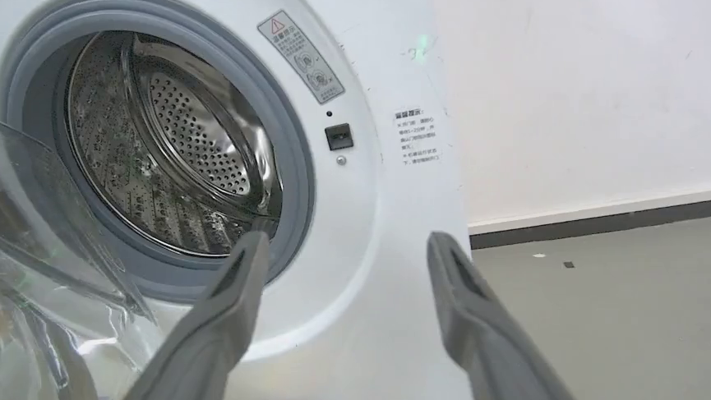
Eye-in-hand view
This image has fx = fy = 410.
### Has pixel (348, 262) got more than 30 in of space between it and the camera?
No.

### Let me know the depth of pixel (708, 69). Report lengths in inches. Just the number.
29.8

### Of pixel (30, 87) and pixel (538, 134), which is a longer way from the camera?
pixel (538, 134)

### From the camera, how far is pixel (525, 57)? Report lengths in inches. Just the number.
30.7

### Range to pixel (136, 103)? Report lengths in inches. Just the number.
30.2

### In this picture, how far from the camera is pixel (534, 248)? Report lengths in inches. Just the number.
37.1

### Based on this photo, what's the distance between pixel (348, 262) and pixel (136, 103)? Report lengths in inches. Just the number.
23.2

